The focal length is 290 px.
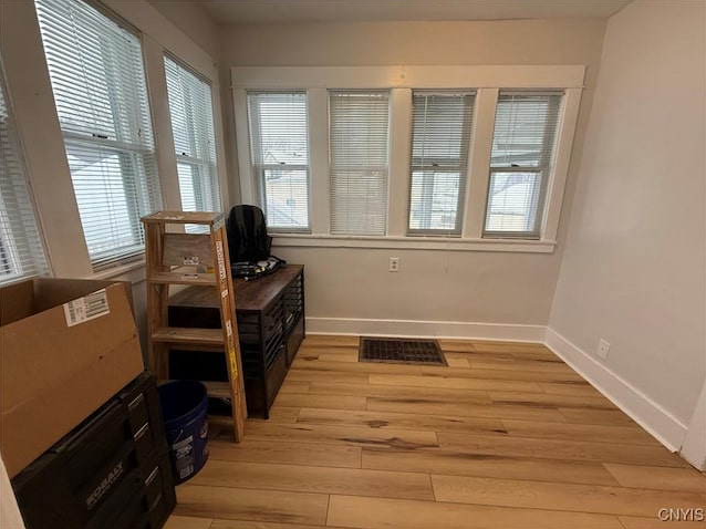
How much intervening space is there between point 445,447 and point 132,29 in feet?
8.74

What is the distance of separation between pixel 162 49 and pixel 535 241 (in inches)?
114

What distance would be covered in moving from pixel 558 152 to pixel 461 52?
1064 mm

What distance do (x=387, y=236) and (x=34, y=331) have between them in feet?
7.01

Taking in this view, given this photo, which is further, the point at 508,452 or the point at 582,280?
the point at 582,280

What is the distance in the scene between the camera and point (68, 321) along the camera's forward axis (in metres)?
0.78

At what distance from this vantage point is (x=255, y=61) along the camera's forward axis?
225 cm

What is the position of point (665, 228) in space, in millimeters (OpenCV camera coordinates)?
(1758, -202, 1640)

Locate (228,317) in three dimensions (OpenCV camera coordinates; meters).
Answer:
(-0.61, 0.26, 1.42)

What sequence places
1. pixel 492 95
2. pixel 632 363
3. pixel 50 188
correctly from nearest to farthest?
pixel 50 188 < pixel 632 363 < pixel 492 95

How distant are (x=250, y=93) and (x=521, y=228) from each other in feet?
8.25

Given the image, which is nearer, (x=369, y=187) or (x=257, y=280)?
(x=257, y=280)

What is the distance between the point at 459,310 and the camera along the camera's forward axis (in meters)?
2.65

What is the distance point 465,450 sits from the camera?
60.3 inches

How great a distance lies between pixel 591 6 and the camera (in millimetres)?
1938

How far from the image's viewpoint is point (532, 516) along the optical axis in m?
1.23

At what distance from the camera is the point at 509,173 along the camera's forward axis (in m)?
2.40

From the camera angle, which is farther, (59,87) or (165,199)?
(165,199)

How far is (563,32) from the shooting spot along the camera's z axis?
6.88ft

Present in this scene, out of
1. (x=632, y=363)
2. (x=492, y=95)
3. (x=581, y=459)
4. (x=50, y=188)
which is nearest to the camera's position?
(x=50, y=188)

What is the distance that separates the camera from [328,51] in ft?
7.23

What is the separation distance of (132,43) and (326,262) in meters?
1.82

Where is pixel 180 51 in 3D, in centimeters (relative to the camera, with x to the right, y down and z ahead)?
(-105, -129, 177)
